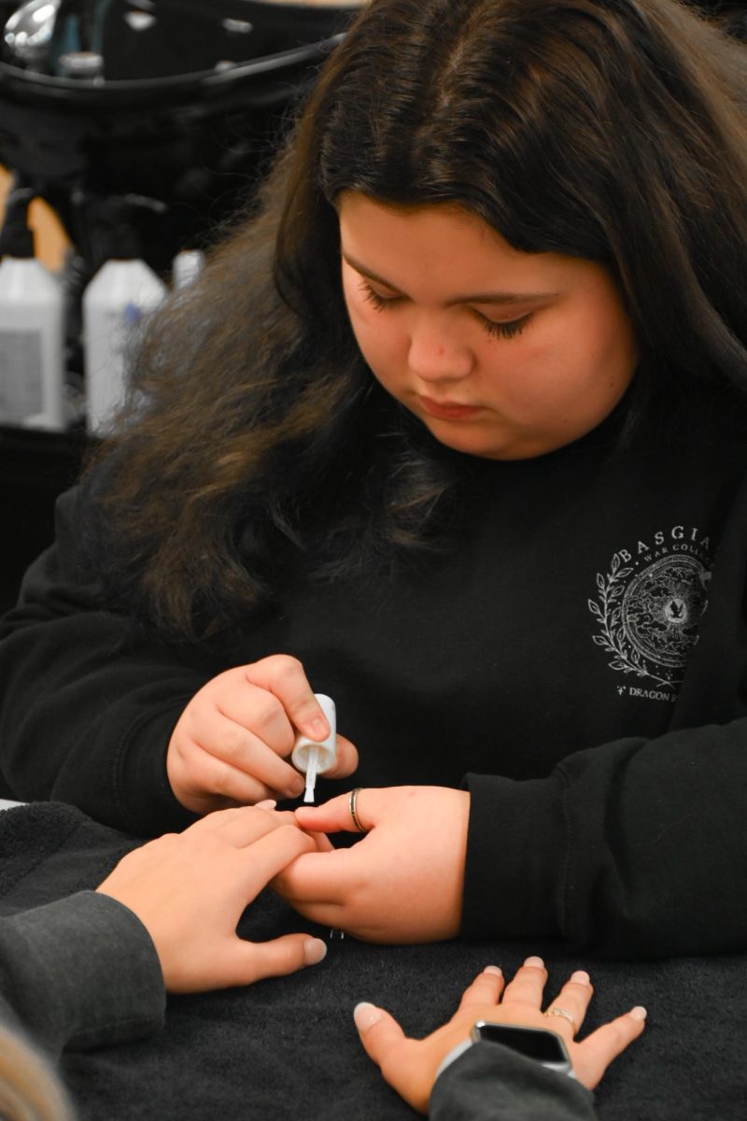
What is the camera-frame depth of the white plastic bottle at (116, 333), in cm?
286.8
